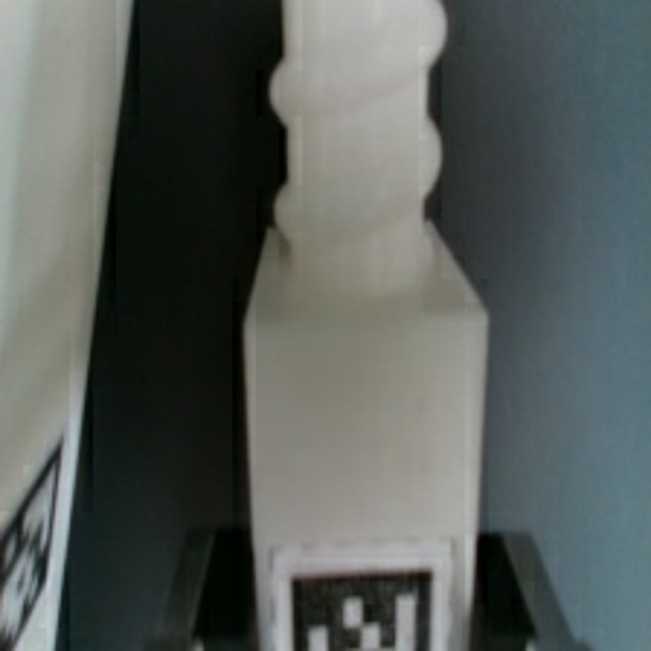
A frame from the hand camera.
Q: What distance separates the spot at [562, 559] from the camera in centimeters?
A: 11.1 cm.
Q: Are the camera and the spot at [591, 309] separated by more than 20 cm? Reply YES or NO.
A: NO.
Q: what's the real distance the spot at [108, 515] to the spot at [562, 559]
(in centimeters)
A: 10.6 cm.
Q: If I'm looking through this camera, how far away is the spot at [632, 411] in centimeters?
A: 10.6 cm.
Q: Can you tell if the spot at [77, 408] is more than 7.4 cm away from the camera? Reply YES or NO.
A: YES.
Q: Is the spot at [123, 228] at less than 5 cm from the camera? Reply YES or NO.
A: NO.
Q: Looking at this photo, what's the depth of the spot at [146, 286] in centimeters?
A: 9.5 cm.
